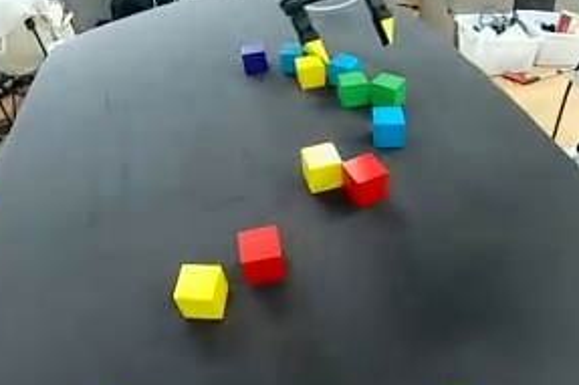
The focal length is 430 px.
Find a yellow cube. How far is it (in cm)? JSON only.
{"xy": [204, 285], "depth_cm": 30.2}
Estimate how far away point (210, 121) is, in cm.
47.8
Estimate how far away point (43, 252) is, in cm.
38.6
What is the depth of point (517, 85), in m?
1.710
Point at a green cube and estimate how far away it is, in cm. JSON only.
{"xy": [388, 87], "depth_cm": 42.7}
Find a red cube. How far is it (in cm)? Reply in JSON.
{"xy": [263, 259], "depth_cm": 31.0}
